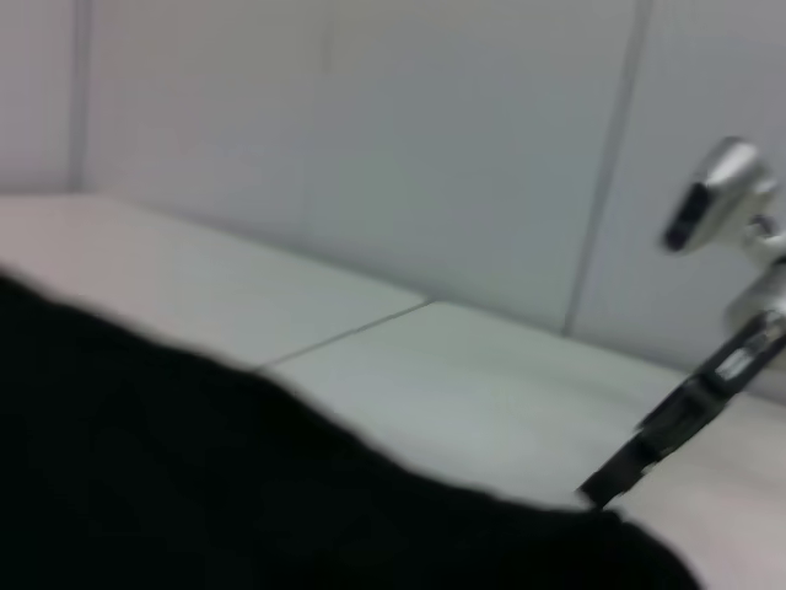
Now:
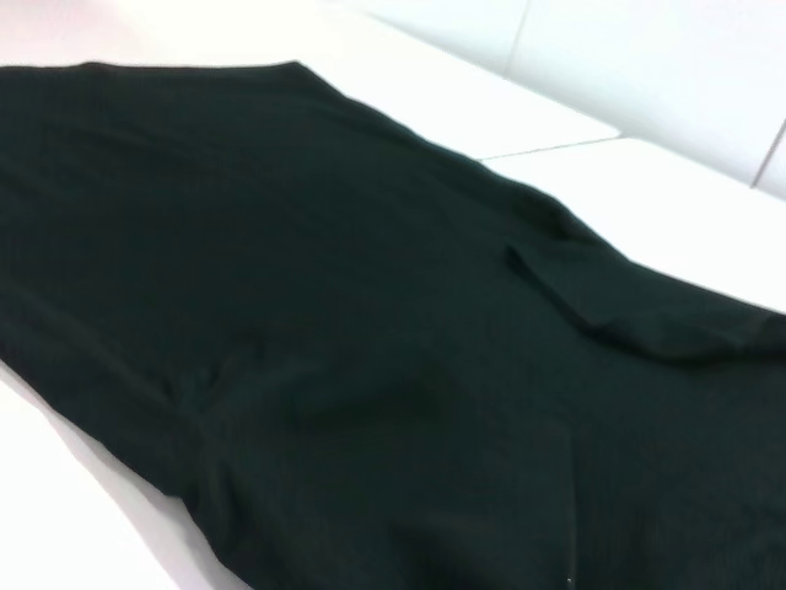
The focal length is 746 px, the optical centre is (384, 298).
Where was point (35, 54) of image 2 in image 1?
out of view
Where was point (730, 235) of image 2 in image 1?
[557, 405]
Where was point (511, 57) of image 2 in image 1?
[303, 230]
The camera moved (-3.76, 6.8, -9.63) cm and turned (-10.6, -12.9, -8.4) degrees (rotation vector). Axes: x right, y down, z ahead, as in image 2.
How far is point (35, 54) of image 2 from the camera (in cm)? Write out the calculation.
Same point in image 1: out of view, so can't triangulate
Depth by eye ≈ 66.8 cm
